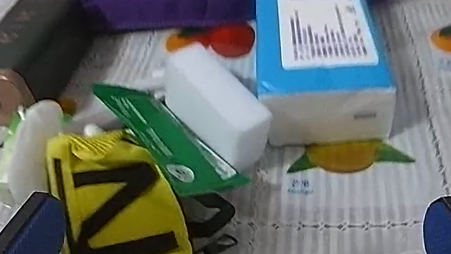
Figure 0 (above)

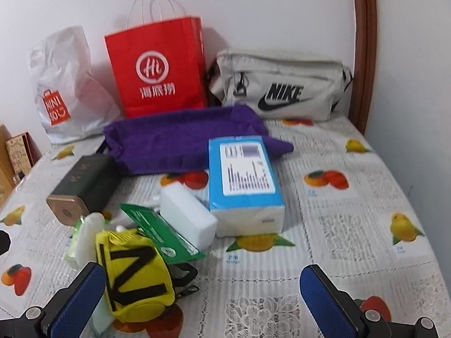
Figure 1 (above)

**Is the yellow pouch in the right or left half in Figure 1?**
left

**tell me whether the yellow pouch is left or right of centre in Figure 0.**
left

